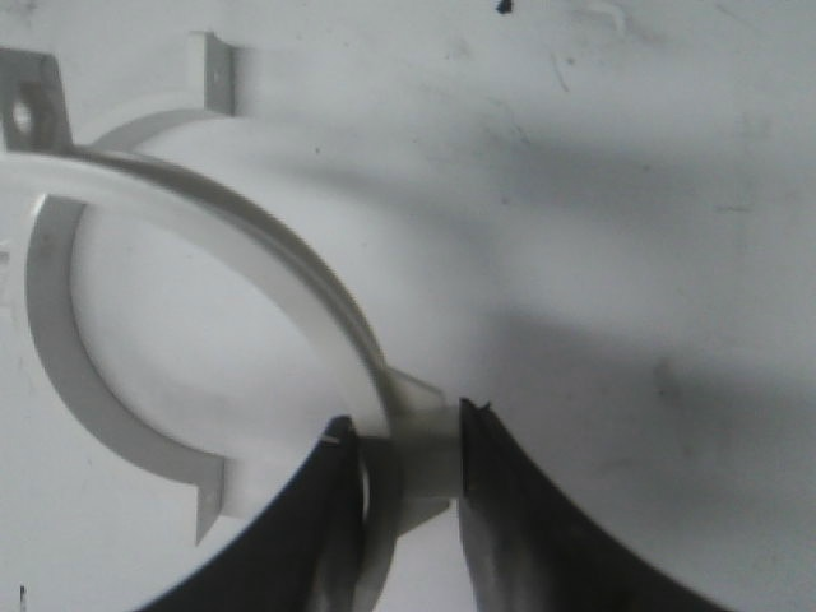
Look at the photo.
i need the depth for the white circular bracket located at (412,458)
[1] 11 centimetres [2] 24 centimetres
1
